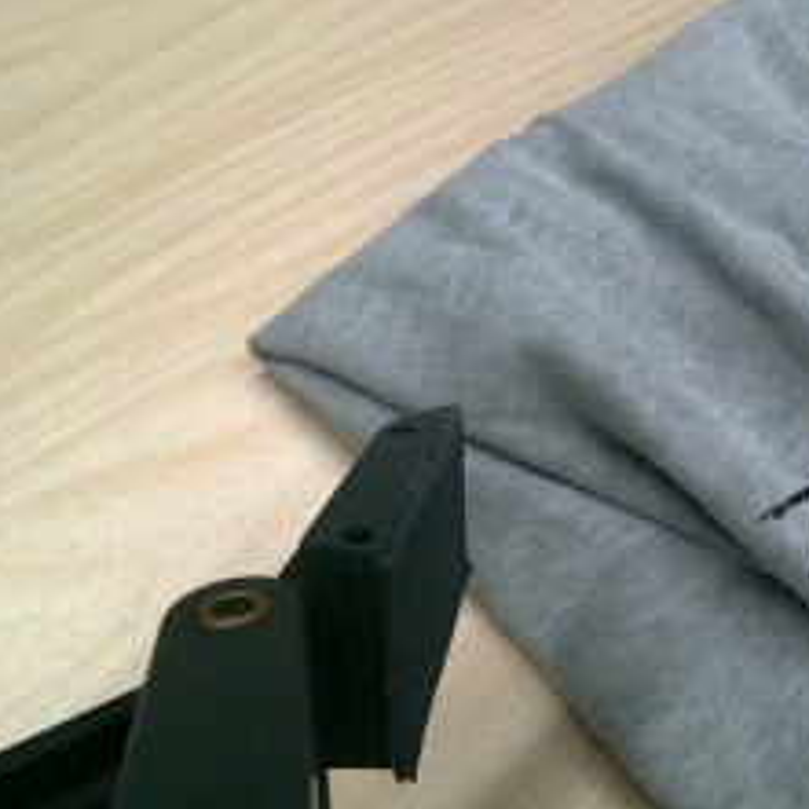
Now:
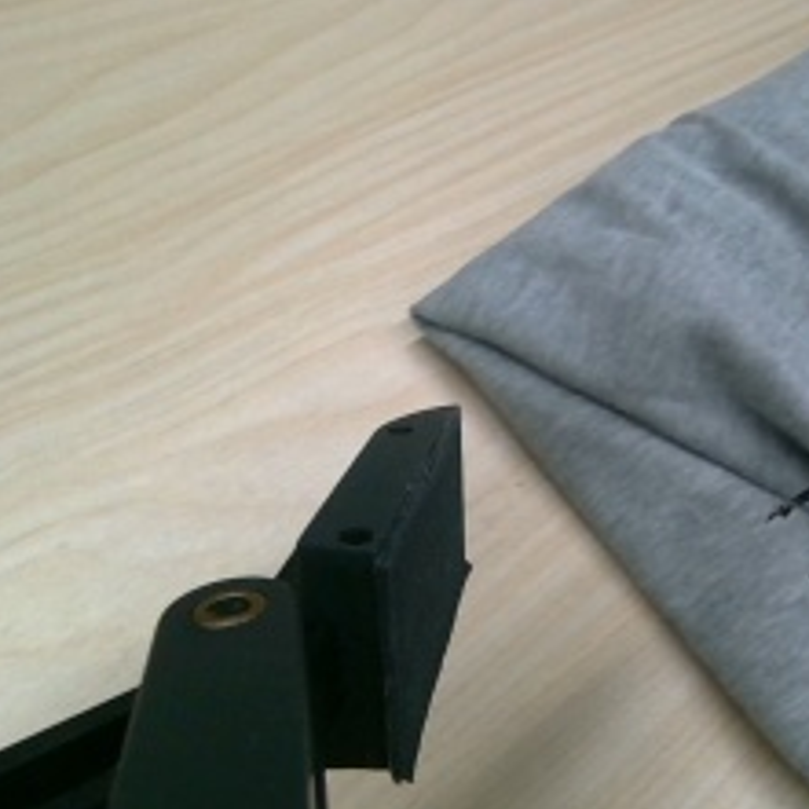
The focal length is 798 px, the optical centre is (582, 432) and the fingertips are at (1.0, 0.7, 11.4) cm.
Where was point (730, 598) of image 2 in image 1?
[583, 626]
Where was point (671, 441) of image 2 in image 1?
[518, 463]
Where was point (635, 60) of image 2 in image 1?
[494, 61]
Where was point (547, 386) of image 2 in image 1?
[388, 414]
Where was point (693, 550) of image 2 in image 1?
[546, 578]
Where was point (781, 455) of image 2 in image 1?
[632, 471]
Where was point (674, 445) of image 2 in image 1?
[521, 468]
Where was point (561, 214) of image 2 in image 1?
[403, 230]
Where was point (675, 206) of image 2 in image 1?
[519, 216]
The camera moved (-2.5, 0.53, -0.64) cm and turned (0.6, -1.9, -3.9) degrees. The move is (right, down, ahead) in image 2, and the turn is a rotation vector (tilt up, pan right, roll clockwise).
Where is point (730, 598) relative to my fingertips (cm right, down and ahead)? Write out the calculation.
In image 1: (583, 626)
Lens distortion: small
Corrected for the turn = (583, 626) rotated by (-0.6, 1.9, 3.9) degrees = (596, 635)
Disparity in x = 596 - 730 = -134 px
Pixels from centre = 596 - 582 = 14 px
Depth = (focal length * move right - pixels from centre * move ahead) / disparity = (798 * (-2.5) - 14 * (-0.64)) / (-134) = (-1995 - (-8.96)) / (-134) = -1986.04 / (-134) = 14.8 cm
Right of the camera = (x - centre x) * depth / focal length = (730 - 582) * 14.8 / 798 = 2.7 cm
Down from the camera = (y - centre y) * depth / focal length = (598 - 432) * 14.8 / 798 = 3.1 cm
From the fingertips = (right, down, depth) - fingertips = (2.7, 3.1, 14.8) - (1.0, 0.7, 11.4) = (1.7, 2.4, 3.4) cm
If I closed now, would that point be between the fingertips? no
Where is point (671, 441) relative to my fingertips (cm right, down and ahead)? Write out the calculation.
In image 1: (518, 463)
Lens distortion: small
Corrected for the turn = (518, 463) rotated by (-0.6, 1.9, 3.9) degrees = (542, 468)
Disparity in x = 542 - 671 = -129 px
Pixels from centre = 542 - 582 = -40 px
Depth = (focal length * move right - pixels from centre * move ahead) / disparity = (798 * (-2.5) - (-40) * (-0.64)) / (-129) = (-1995 - 25.6) / (-129) = -2020.6 / (-129) = 15.7 cm
Right of the camera = (x - centre x) * depth / focal length = (671 - 582) * 15.7 / 798 = 1.8 cm
Down from the camera = (y - centre y) * depth / focal length = (441 - 432) * 15.7 / 798 = 0.2 cm
From the fingertips = (right, down, depth) - fingertips = (1.8, 0.2, 15.7) - (1.0, 0.7, 11.4) = (0.8, -0.5, 4.3) cm
If I closed now, would that point be between the fingertips? no
